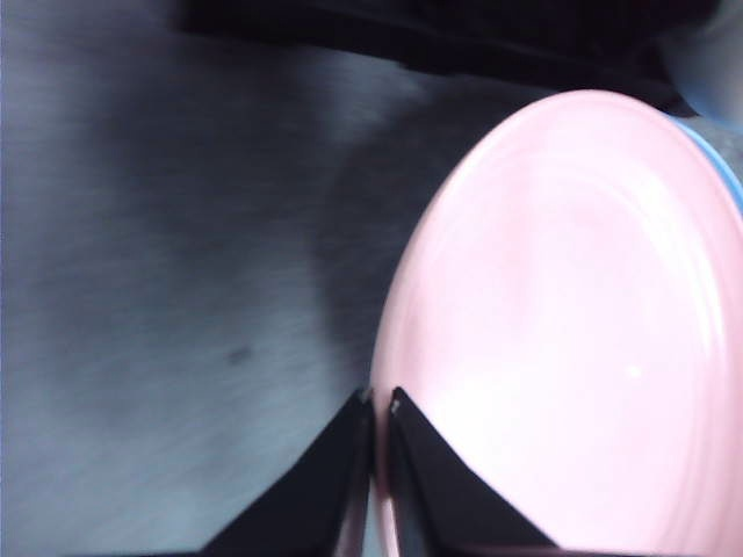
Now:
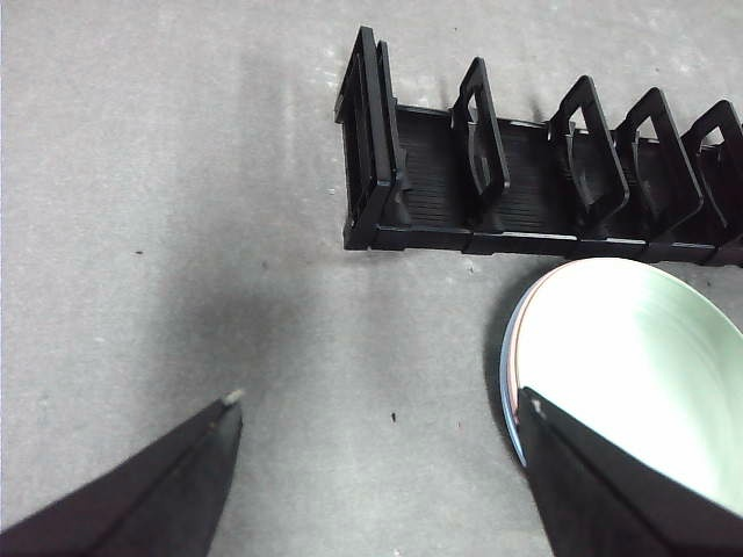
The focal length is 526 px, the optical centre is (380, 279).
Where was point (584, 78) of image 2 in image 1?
out of view
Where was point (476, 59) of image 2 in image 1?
out of view
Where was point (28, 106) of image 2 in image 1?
out of view
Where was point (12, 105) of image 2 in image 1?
out of view
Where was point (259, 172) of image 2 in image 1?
out of view
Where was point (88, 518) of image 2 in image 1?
on the gripper
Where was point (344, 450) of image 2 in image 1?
[143, 415]
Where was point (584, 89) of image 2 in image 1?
out of view
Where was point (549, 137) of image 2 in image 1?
out of view
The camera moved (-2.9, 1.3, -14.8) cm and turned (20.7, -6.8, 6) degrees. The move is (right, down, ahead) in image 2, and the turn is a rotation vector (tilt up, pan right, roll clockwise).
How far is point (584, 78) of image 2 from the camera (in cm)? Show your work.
In image 1: out of view, so can't triangulate
Depth ~ 37.8 cm
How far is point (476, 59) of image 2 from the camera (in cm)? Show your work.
In image 1: out of view, so can't triangulate
Depth ~ 35.2 cm
